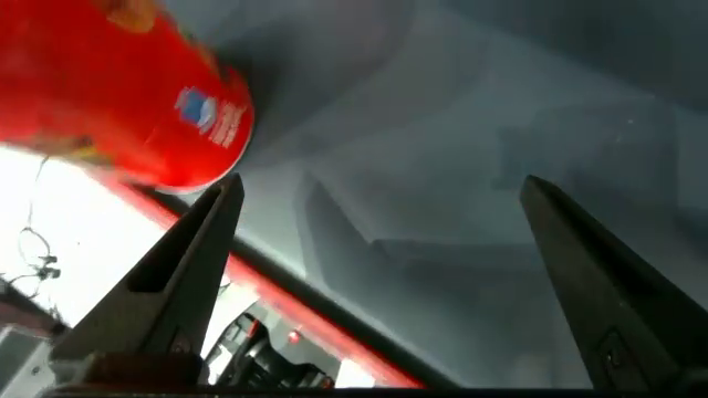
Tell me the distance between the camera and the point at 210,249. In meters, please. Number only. 0.097
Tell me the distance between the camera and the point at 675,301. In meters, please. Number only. 0.074
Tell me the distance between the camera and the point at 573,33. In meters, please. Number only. 0.145
